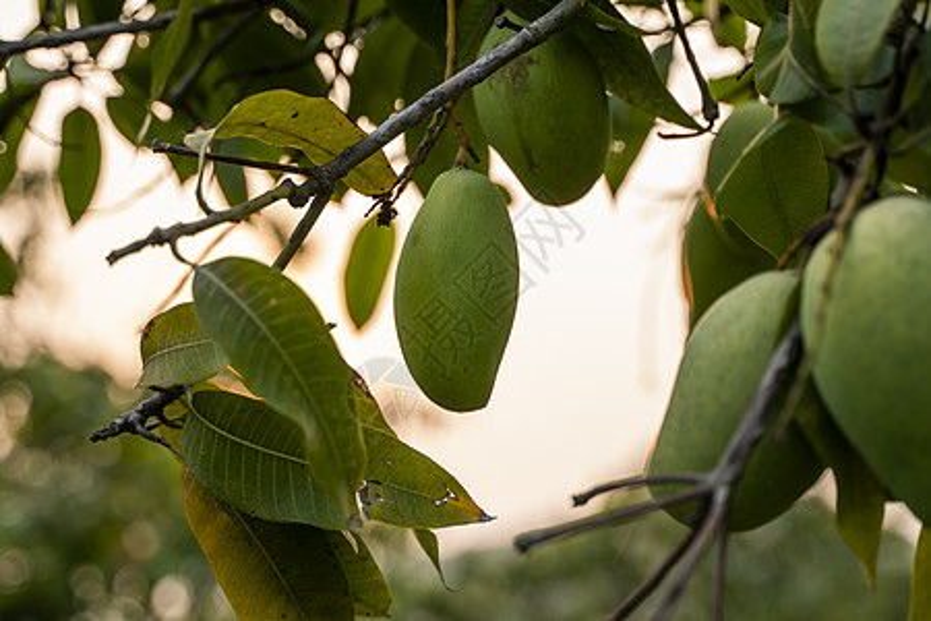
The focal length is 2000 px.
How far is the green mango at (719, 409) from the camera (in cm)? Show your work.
Opposite edges: (746, 280), (745, 531)
Physical size: about 8.2 cm
Apparent size = sqrt((746 - 745)^2 + (531 - 280)^2) = 251 px
Depth = focal length * physical size / apparent size = 2000 * 8.2 / 251 = 65.3 cm
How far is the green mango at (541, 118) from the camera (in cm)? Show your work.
Opposite edges: (504, 66), (590, 190)
Physical size: about 6.5 cm
Apparent size = sqrt((590 - 504)^2 + (190 - 66)^2) = 151 px
Depth = focal length * physical size / apparent size = 2000 * 6.5 / 151 = 86.1 cm
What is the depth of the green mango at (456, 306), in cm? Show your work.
Opposite edges: (471, 170), (442, 408)
Physical size: about 9.5 cm
Apparent size = sqrt((471 - 442)^2 + (408 - 170)^2) = 240 px
Depth = focal length * physical size / apparent size = 2000 * 9.5 / 240 = 79.2 cm
